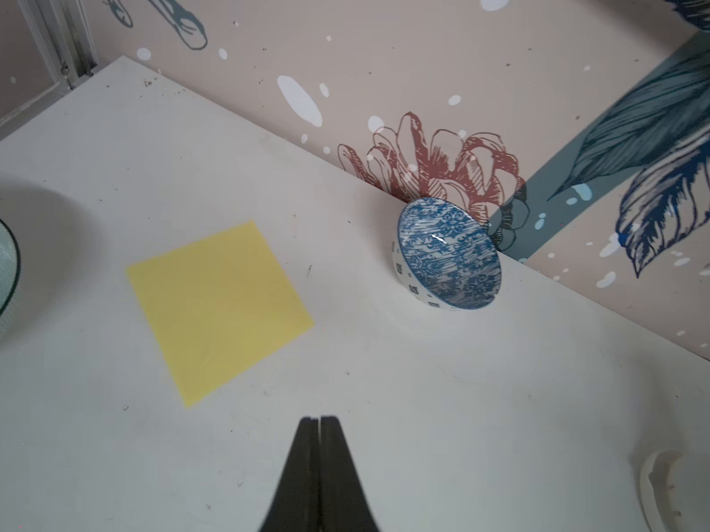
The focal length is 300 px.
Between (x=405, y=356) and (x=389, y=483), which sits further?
(x=405, y=356)

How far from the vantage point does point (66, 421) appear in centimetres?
17.6

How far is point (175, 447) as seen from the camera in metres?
0.195

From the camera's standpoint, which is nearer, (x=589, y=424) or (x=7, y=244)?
(x=7, y=244)

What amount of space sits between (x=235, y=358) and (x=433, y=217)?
247 millimetres

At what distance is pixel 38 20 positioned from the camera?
0.275 meters

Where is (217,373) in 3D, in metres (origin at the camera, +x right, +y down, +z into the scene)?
(-0.109, 0.079, 0.225)

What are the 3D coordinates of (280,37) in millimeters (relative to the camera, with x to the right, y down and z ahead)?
(-77, -219, 294)

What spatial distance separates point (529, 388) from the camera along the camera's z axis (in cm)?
34.6

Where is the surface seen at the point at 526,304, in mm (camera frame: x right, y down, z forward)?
(213, 45, 404)

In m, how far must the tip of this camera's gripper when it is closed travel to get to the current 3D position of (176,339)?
0.182

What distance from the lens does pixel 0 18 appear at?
24.8cm

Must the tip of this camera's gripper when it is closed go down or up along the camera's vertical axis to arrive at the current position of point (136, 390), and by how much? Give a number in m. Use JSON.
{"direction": "down", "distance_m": 0.035}

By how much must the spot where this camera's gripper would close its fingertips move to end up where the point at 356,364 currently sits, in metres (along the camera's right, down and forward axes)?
(0.011, 0.035, 0.180)

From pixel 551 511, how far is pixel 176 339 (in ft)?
1.171

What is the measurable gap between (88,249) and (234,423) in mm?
177

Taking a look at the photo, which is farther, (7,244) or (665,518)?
(665,518)

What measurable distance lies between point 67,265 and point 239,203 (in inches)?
5.90

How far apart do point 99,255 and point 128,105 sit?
175mm

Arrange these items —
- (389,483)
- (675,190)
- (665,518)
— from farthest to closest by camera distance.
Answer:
(675,190)
(665,518)
(389,483)

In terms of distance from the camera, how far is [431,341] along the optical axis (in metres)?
0.321

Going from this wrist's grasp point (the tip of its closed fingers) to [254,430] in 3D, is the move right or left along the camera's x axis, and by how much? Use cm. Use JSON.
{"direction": "left", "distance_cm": 6.6}

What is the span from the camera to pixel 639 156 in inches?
13.37

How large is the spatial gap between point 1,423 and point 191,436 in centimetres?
11.1

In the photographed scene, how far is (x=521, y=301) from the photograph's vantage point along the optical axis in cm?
40.4

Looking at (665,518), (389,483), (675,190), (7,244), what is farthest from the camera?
(675,190)

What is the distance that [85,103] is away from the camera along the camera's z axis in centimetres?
27.6
